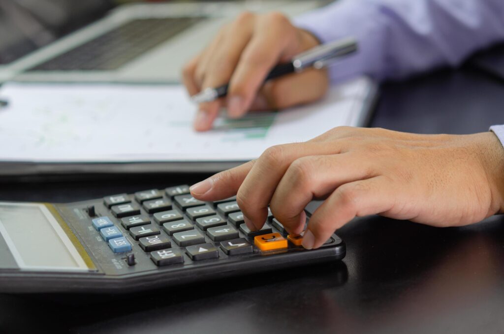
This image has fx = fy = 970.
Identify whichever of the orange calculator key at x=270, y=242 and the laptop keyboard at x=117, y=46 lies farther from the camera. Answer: The laptop keyboard.
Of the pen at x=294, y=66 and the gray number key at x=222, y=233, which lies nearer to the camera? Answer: The gray number key.
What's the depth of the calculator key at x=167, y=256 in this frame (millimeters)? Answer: 470 millimeters.
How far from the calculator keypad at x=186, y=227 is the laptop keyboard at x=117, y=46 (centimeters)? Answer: 51.4 centimeters.
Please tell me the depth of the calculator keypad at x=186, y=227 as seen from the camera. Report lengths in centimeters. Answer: 50.4 centimeters.
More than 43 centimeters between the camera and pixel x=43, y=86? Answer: Yep.
